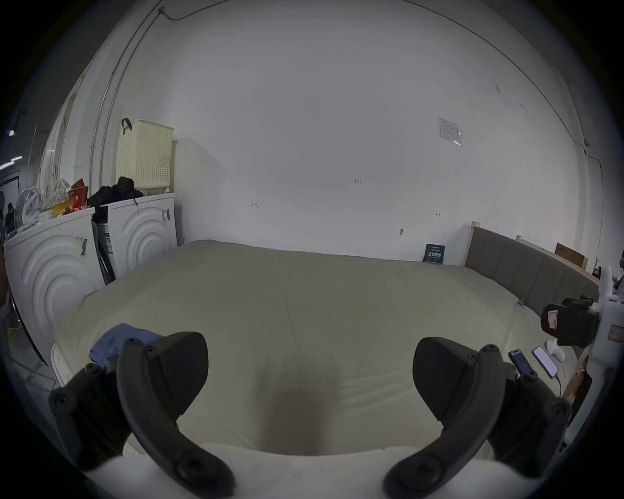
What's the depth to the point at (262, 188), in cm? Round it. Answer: ~112cm
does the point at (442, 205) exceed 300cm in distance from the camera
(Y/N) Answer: N
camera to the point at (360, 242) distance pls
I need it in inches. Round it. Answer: ~47in
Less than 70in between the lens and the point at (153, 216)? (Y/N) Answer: Y
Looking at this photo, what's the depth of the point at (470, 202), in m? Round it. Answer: ~1.05m
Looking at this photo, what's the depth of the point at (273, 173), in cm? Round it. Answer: ~109cm
